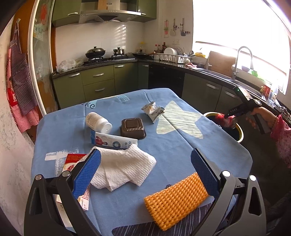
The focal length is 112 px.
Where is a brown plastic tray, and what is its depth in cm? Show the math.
Pixel: (132, 128)
Edge pixels: (120, 128), (144, 128)
Apparent size = 144 - 120 = 24 px
Physical size ≈ 6.2 cm
Depth = focal length * physical size / apparent size = 112 * 6.2 / 24 = 28.9 cm
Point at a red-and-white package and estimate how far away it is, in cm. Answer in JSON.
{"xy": [72, 159], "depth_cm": 18.0}
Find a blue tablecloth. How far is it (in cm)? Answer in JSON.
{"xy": [173, 145], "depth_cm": 27.2}
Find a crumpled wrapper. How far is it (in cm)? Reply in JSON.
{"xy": [153, 110], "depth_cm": 36.7}
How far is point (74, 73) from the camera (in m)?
1.136
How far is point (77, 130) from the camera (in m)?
0.305
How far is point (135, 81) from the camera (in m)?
1.691
